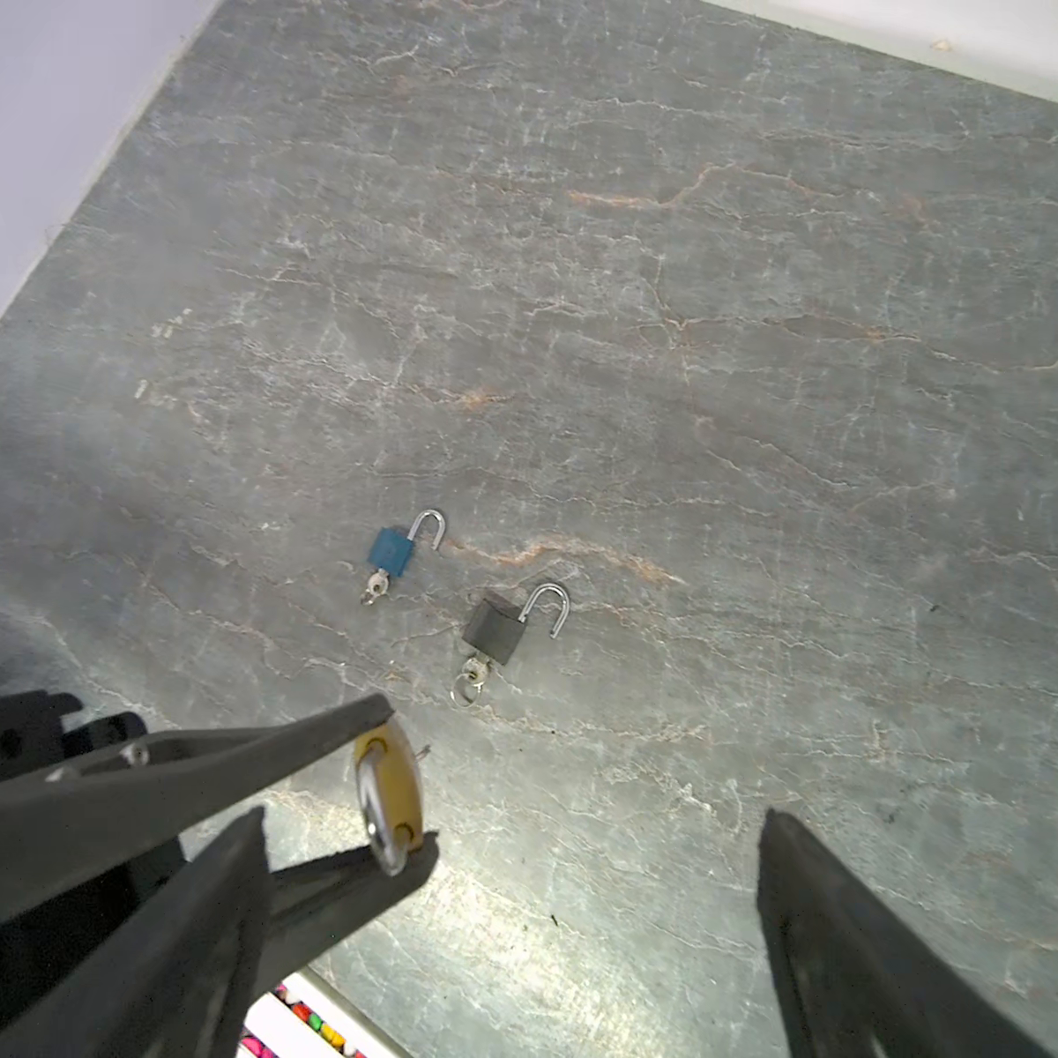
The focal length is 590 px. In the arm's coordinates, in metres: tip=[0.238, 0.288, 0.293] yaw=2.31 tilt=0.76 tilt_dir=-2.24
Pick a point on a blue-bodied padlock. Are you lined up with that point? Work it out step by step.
Blue-bodied padlock: pixel (393, 545)
Spot straight below the gripper: (575, 731)
Offset right in the image ≈ -0.118 m
Offset up in the image ≈ 0.111 m
Image right, in the arm's axes = (cos(yaw), sin(yaw)) = (cos(2.31), sin(2.31)) = (-0.674, 0.739)
Image up, in the arm's axes = (-sin(yaw), cos(yaw)) = (-0.739, -0.674)
Move = offset right × image right + offset up × image up = -0.118 × (-0.674, 0.739) + 0.111 × (-0.739, -0.674) = (-0.002, -0.162) m
New position = tip + move = (0.238, 0.288) + (-0.002, -0.162) = (0.236, 0.126) m
Length of the move = √((-0.002)² + (-0.162)²) = 0.162 m
Lined up (within 0.02 m)? 0.162 ≥ 0.02, so no
